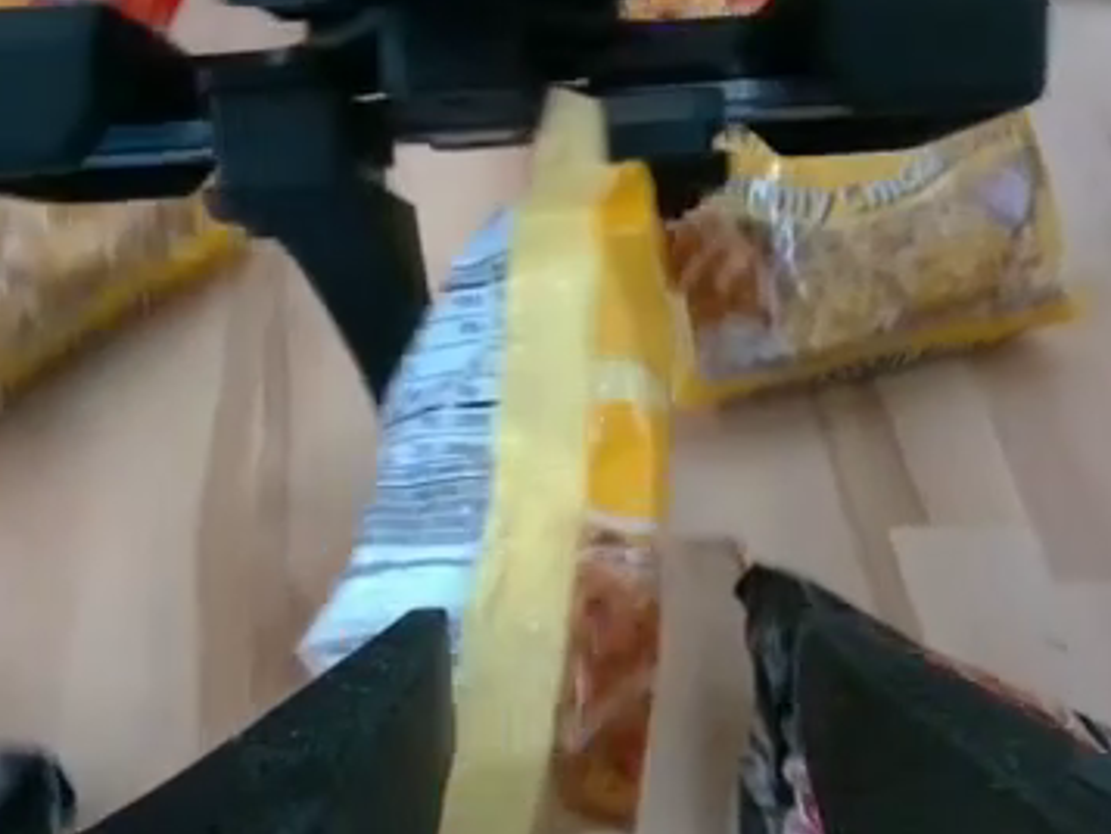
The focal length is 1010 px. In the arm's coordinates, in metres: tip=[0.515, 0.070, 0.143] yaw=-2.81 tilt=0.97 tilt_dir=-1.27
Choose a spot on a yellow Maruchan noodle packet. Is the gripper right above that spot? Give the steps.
Yellow Maruchan noodle packet: pixel (515, 515)
Where the gripper would land: (622, 674)
Error right in the picture ≈ -0.012 m
Error up in the picture ≈ 0.017 m
Picture right, in the arm's axes = (cos(yaw), sin(yaw)) = (cos(-2.81), sin(-2.81)) = (-0.946, -0.326)
Picture up, in the arm's axes = (-sin(yaw), cos(yaw)) = (0.326, -0.946)
Move = error right × picture right + error up × picture up = -0.012 × (-0.946, -0.326) + 0.017 × (0.326, -0.946) = (0.017, -0.012) m
Goal = tip + move = (0.515, 0.070) + (0.017, -0.012) = (0.532, 0.058) m
Distance to move = √(0.017² + (-0.012)²) = 0.021 m
Lined up (within 0.02 m)? 0.021 ≥ 0.02, so no
